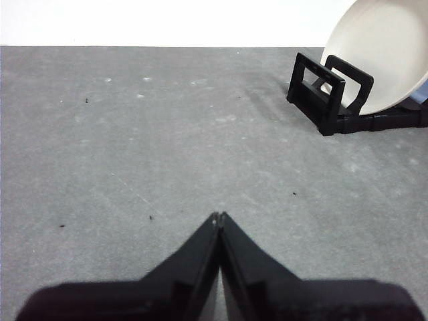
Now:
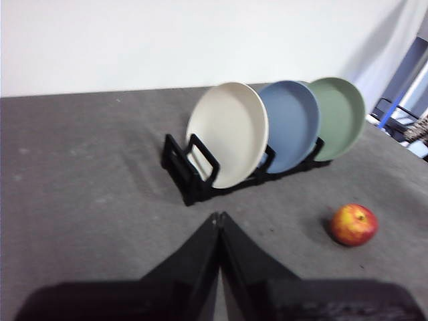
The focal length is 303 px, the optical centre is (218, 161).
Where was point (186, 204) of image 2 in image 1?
[323, 134]
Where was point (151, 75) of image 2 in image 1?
[273, 31]
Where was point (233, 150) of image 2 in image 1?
[389, 68]
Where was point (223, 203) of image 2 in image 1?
[372, 138]
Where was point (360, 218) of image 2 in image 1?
out of view
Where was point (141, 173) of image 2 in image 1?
[265, 104]
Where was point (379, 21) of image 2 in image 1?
out of view
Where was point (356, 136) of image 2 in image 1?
out of view
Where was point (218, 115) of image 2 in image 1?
[365, 34]
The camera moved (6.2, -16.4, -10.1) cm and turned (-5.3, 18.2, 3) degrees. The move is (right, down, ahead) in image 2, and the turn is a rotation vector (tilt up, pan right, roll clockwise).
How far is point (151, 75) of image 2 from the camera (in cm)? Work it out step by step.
Same point in image 1: (273, 31)
Lens distortion: small
Without the rotation = (273, 31) rotated by (5.3, -18.2, -3) degrees = (168, -4)
Parallax in y = -4 - 75 = -79 px
Pixels from centre = -4 - 161 = -165 px
Depth = (focal length * move down - pixels from centre * move ahead) / parallax = (303 * (-16.4) - (-165) * (-10.1)) / (-79) = (-4969.2 - 1666.5) / (-79) = -6635.7 / (-79) = 84.0 cm
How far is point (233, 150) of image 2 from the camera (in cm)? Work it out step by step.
Same point in image 1: (389, 68)
Lens distortion: small
Without the rotation = (389, 68) rotated by (5.3, -18.2, -3) degrees = (276, 43)
Parallax in y = 43 - 150 = -107 px
Pixels from centre = 43 - 161 = -118 px
Depth = (focal length * move down - pixels from centre * move ahead) / parallax = (303 * (-16.4) - (-118) * (-10.1)) / (-107) = (-4969.2 - 1191.8) / (-107) = -6161 / (-107) = 57.6 cm
